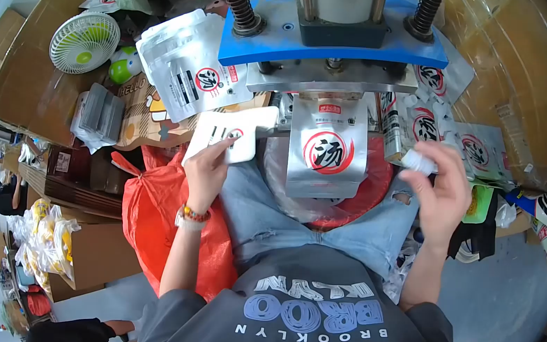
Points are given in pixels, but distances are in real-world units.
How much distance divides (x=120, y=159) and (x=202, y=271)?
1.052 ft

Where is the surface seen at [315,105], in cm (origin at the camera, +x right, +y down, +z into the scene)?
(7.0, -10.9, 34.1)

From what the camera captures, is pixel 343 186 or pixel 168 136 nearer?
pixel 343 186

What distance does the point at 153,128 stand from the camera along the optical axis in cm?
46.7

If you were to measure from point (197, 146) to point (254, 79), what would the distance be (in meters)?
0.211

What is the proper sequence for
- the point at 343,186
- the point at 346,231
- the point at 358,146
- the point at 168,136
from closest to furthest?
the point at 358,146, the point at 343,186, the point at 168,136, the point at 346,231

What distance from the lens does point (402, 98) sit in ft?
1.137

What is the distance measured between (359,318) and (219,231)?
1.180 ft

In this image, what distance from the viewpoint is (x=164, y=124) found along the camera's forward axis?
0.462m

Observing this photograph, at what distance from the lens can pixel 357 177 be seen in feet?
1.123

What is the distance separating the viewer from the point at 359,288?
0.279 meters

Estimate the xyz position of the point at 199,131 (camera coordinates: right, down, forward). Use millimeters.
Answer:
(-156, -84, 429)

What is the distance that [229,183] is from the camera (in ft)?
1.749

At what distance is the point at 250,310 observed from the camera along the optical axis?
21.7 cm

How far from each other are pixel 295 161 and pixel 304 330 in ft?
0.805

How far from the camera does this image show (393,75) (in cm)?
23.2

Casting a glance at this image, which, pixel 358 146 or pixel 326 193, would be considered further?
pixel 326 193

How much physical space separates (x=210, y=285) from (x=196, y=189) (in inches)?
10.66

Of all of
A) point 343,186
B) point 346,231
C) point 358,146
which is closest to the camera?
point 358,146

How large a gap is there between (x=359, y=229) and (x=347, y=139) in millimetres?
273

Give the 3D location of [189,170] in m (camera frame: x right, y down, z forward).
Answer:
(-0.135, -0.001, 0.326)

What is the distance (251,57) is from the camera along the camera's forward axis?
0.611 ft

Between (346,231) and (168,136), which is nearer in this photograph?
(168,136)
